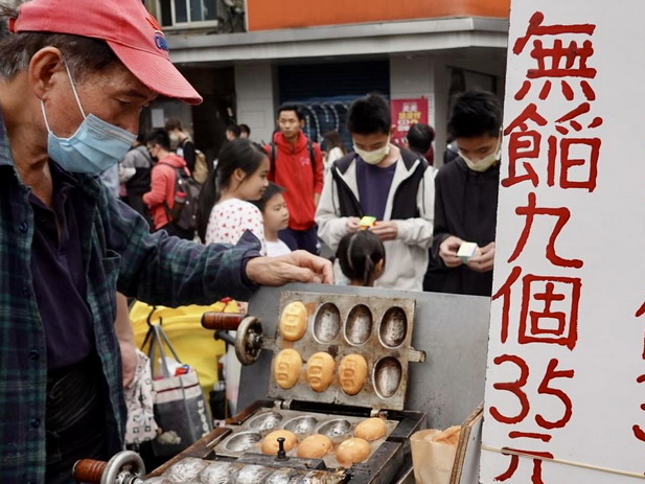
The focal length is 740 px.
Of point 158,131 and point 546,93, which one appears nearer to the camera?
point 546,93

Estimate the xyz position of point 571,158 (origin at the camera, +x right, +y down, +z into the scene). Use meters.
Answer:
(0.42, -0.14, 1.22)

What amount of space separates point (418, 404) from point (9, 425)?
1100mm

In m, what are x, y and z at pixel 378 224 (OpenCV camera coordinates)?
(0.33, -0.10, 4.29)

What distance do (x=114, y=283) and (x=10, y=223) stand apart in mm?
433

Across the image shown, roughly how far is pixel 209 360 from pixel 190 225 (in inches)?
111

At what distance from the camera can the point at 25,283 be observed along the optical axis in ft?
5.56

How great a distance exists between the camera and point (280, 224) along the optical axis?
16.0 ft

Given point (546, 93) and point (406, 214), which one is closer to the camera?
point (546, 93)

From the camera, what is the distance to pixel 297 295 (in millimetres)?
2358

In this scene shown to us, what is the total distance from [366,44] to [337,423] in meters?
11.1

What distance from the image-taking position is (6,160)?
1.68 metres

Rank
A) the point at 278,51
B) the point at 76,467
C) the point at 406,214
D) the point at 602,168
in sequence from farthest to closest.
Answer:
the point at 278,51 → the point at 406,214 → the point at 76,467 → the point at 602,168

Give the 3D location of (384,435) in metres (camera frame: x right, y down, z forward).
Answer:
(0.17, 0.53, 1.99)

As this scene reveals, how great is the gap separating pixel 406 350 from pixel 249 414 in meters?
0.51

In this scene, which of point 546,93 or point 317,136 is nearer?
point 546,93

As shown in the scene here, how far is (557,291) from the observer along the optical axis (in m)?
1.25

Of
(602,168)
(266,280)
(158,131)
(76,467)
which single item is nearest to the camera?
(602,168)

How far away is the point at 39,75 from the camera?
1.73 m

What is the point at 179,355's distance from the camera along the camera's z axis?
412 cm

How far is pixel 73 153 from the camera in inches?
70.5

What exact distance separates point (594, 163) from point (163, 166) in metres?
6.90

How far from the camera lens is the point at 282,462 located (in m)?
1.73
